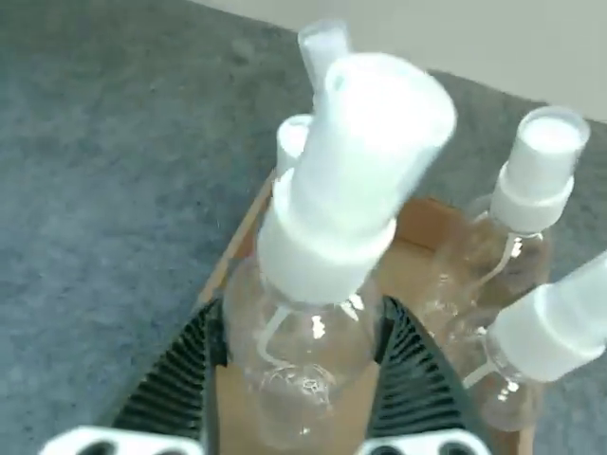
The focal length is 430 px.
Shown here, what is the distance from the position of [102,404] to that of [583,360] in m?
0.215

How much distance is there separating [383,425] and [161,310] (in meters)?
0.194

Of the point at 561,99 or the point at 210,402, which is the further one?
the point at 561,99

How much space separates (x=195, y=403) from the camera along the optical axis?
8.1 cm

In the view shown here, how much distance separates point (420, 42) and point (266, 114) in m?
0.139

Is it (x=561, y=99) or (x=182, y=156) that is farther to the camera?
(x=561, y=99)

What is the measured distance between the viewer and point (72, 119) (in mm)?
323

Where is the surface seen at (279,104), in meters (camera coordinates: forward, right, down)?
(0.339, -0.027, -0.098)

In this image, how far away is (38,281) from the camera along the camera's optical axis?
0.253m

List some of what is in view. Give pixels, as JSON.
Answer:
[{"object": "bottle", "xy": [318, 275]}]

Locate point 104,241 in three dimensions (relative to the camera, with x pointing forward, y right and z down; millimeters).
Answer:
(269, -131, 8)

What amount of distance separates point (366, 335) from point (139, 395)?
5.2 cm

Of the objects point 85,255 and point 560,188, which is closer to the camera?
point 560,188

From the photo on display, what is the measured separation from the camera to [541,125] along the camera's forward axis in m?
0.129

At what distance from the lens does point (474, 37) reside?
327 millimetres

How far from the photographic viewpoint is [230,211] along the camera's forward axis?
0.930 ft

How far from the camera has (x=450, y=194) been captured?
0.295 metres

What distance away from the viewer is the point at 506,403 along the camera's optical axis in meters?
0.143
